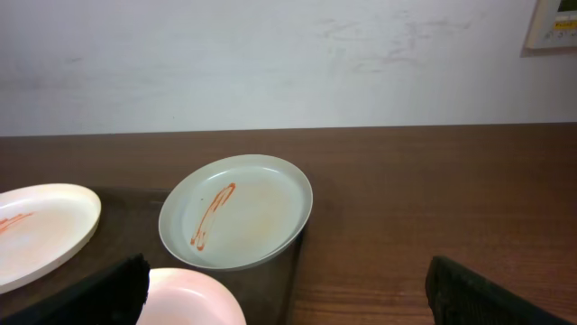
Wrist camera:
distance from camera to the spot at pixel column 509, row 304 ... 2.5 inches
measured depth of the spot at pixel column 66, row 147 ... 25.1 inches
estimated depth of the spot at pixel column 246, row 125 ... 25.1 inches
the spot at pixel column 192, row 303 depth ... 10.6 inches
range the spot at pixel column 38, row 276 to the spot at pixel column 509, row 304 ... 16.4 inches
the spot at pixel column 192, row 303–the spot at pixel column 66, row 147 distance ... 22.2 inches
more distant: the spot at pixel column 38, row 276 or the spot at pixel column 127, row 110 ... The spot at pixel column 127, row 110
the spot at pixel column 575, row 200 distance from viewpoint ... 14.1 inches
